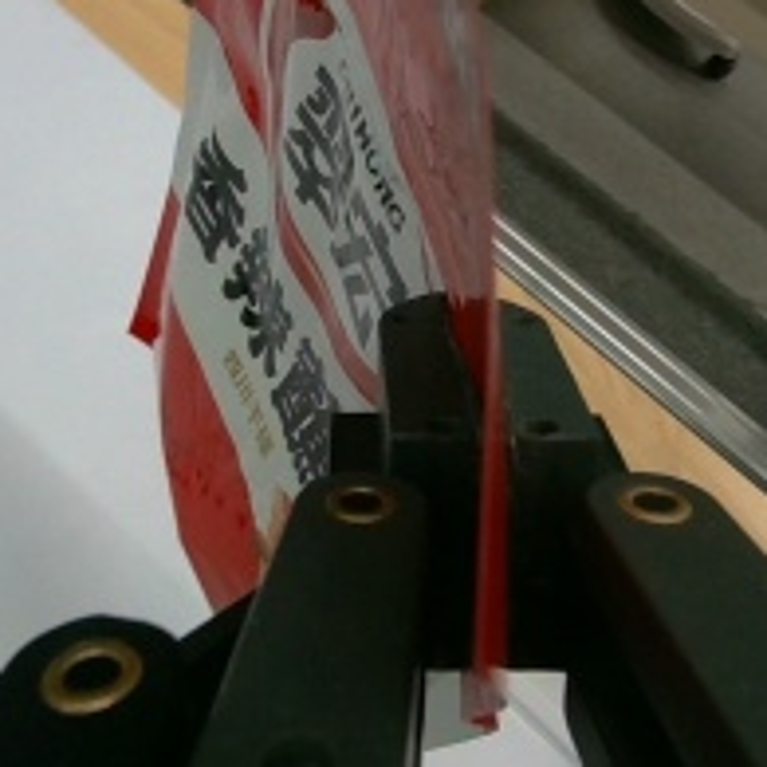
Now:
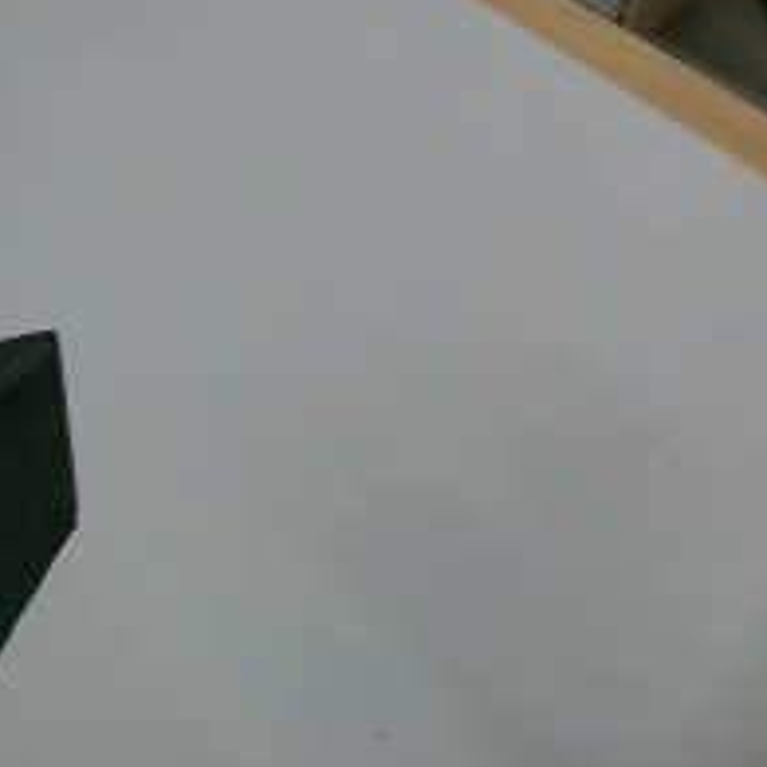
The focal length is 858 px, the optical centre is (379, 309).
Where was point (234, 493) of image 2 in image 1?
out of view
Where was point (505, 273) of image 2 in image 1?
[67, 380]
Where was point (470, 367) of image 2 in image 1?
[1, 480]
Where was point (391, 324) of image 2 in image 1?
out of view
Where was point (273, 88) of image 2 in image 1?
out of view
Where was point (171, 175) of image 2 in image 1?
out of view
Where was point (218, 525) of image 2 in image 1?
out of view
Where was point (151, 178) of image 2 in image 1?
out of view
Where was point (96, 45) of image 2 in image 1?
out of view
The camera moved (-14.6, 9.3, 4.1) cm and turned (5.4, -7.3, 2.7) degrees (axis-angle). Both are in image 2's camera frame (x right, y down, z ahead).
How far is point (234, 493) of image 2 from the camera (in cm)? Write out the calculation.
Match in image 1: out of view, so can't triangulate
Depth ≈ 28.4 cm
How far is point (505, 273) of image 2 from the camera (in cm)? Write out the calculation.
Match in image 1: (67, 380)
Lens distortion: small
Corrected for the turn = (67, 380) rotated by (-5.4, 7.3, -2.7) degrees = (188, 470)
Shift in x = 188 - 505 = -317 px
Pixels from centre = 188 - 379 = -191 px
Depth = (focal length * move right - pixels from centre * move ahead) / shift = (858 * (-14.6) - (-191) * 4.1) / (-317) = (-12526.8 - (-783.1)) / (-317) = -11743.7 / (-317) = 37.0 cm
